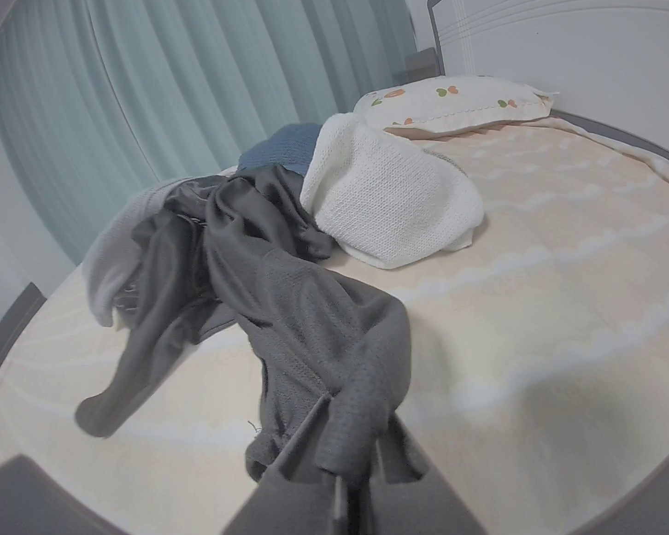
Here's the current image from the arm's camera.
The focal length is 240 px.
What's the camera depth reading for point (383, 60)? (in cm) -> around 103.6 cm
For this image, determine the depth of point (272, 78). (in cm) -> around 103.9 cm
Which is farther from the spot the photo was taken from, point (473, 252) or point (521, 450)? -> point (473, 252)
How far apart are point (521, 450) and point (473, 252) in real space, point to point? (in cm) -> around 13.7 cm
Estimate depth: point (478, 199). (in cm) -> around 17.1 cm
Depth estimate for point (225, 431), please. (in cm) -> around 12.3 cm
What's the distance to point (277, 99) from the camera position? (in cm) -> around 111.2 cm
